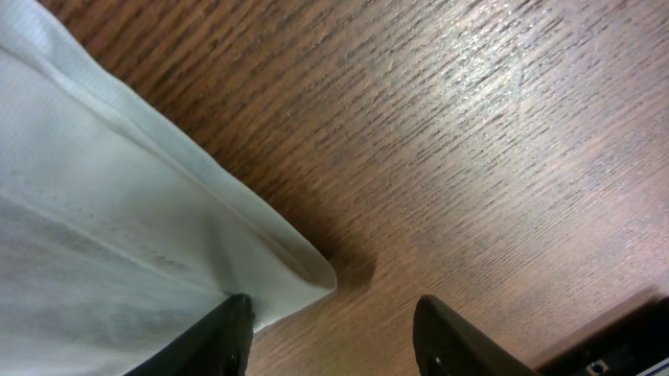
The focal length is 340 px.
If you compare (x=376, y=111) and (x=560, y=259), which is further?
(x=560, y=259)

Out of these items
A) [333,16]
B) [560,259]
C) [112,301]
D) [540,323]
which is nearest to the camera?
[333,16]

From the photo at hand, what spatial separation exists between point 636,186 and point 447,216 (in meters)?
0.07

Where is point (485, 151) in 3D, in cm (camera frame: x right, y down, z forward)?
(4.1, -0.9, 9.0)

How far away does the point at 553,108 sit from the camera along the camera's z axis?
3.45 inches

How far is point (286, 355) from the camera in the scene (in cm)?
11.7

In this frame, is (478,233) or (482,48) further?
(478,233)

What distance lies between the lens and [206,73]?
0.06 m

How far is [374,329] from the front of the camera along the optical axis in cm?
12.1

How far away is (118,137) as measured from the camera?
0.07 metres

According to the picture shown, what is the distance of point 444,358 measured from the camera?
7.3 cm

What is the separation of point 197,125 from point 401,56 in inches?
1.77

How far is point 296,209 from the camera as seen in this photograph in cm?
8.6

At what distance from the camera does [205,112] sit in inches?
2.67

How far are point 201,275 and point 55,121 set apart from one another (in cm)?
4.7

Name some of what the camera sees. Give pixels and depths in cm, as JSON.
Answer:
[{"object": "cloth", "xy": [303, 274], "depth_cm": 9.5}]

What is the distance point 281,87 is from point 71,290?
0.237ft

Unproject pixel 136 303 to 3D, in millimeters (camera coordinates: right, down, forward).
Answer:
(-52, 31, 90)
